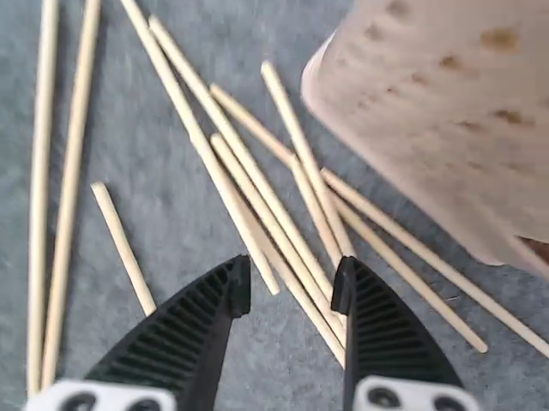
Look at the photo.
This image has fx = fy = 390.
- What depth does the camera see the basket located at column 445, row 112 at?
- It's roughly 3.8 inches from the lens.
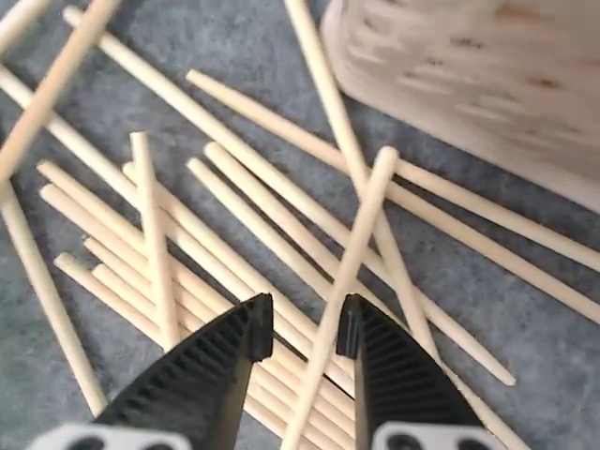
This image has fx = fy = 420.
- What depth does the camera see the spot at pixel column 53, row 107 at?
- It's roughly 5.4 inches from the lens.
